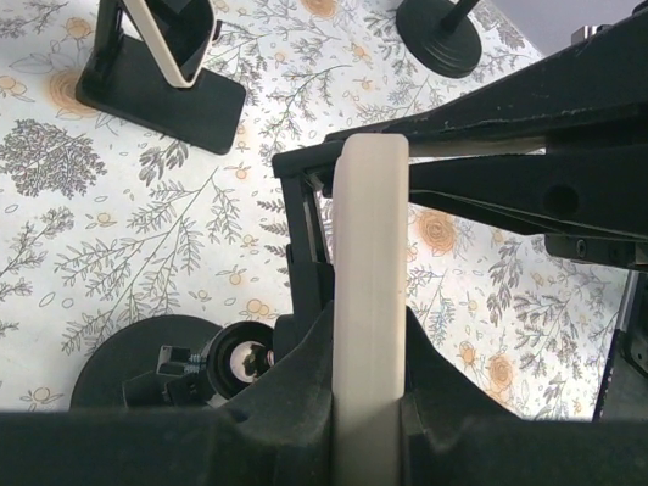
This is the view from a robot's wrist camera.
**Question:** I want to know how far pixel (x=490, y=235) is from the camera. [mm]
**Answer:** It's about 518mm away.

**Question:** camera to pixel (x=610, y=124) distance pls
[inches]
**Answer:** Looks like 4.5in.

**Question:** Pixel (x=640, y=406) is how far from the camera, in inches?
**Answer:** About 20.2in from the camera.

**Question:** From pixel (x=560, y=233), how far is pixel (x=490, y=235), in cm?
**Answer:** My estimate is 37.1cm.

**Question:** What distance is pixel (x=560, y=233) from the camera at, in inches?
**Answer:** Pixel (x=560, y=233) sits about 6.3in away.

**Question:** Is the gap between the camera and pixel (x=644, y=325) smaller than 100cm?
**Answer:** yes

